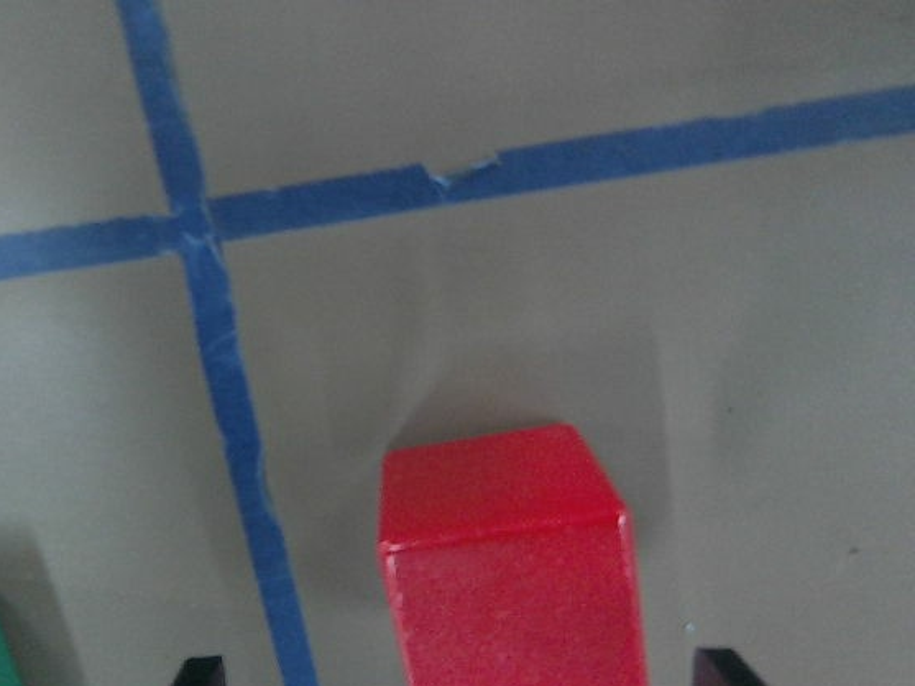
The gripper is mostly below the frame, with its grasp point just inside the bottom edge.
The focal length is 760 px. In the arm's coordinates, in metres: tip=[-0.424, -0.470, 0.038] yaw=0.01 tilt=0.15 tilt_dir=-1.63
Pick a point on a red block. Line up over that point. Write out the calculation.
Red block: at (505, 529)
Going straight down, the gripper lands at: (452, 669)
Error right in the picture ≈ 0.010 m
Error up in the picture ≈ 0.034 m
Picture right, in the arm's axes = (cos(yaw), sin(yaw)) = (cos(0.01), sin(0.01)) = (1.000, 0.010)
Picture up, in the arm's axes = (-sin(yaw), cos(yaw)) = (-0.010, 1.000)
Move = error right × picture right + error up × picture up = 0.010 × (1.000, 0.010) + 0.034 × (-0.010, 1.000) = (0.010, 0.034) m
Goal = tip + move = (-0.424, -0.470) + (0.010, 0.034) = (-0.414, -0.436) m
Length of the move = √(0.010² + 0.034²) = 0.035 m
Lined up to begin with (within 0.02 m)? 0.035 ≥ 0.02, so no
